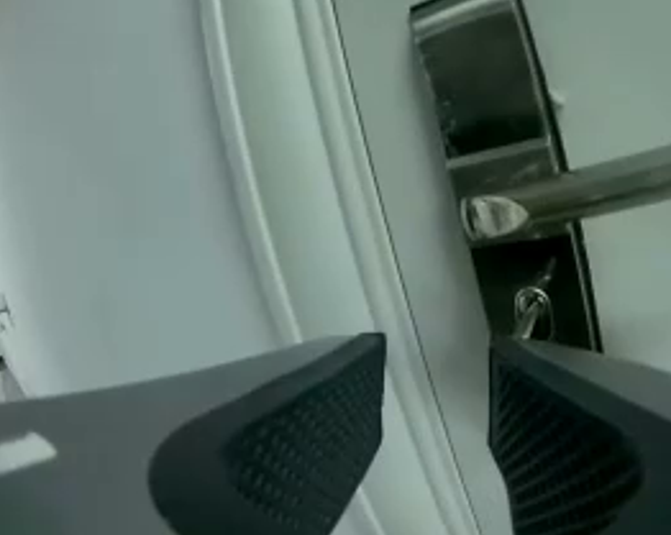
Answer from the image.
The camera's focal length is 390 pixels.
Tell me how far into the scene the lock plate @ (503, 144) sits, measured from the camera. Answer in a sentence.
The lock plate @ (503, 144) sits about 191 mm away.
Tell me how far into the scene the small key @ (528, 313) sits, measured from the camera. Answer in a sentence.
The small key @ (528, 313) sits about 220 mm away.
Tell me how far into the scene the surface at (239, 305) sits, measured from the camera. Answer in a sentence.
The surface at (239, 305) sits about 410 mm away.
